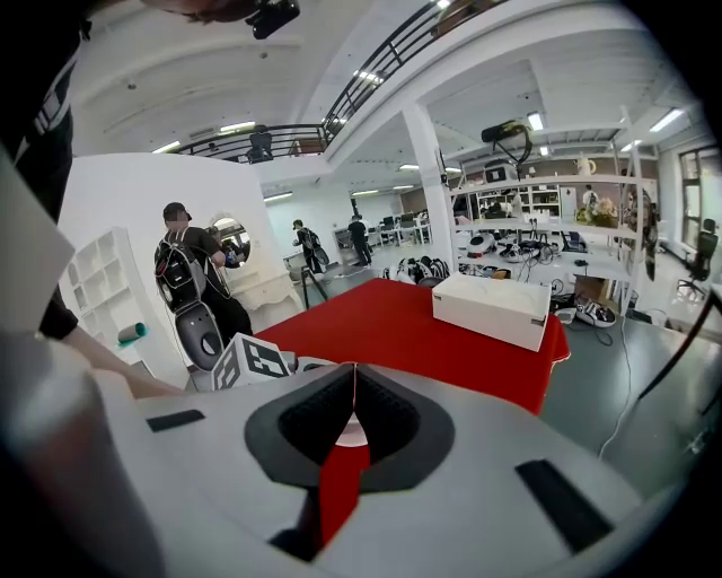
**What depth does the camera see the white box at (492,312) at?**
10.8 in

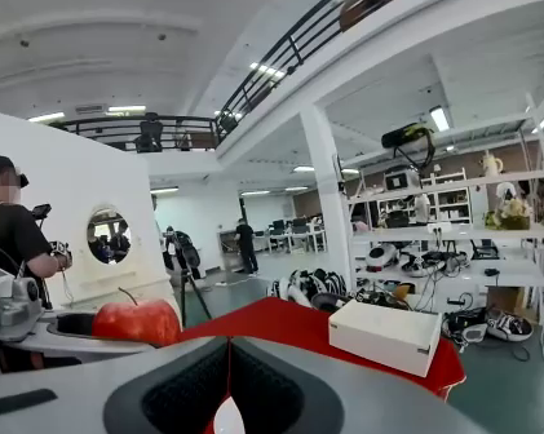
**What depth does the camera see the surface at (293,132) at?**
122.6 in

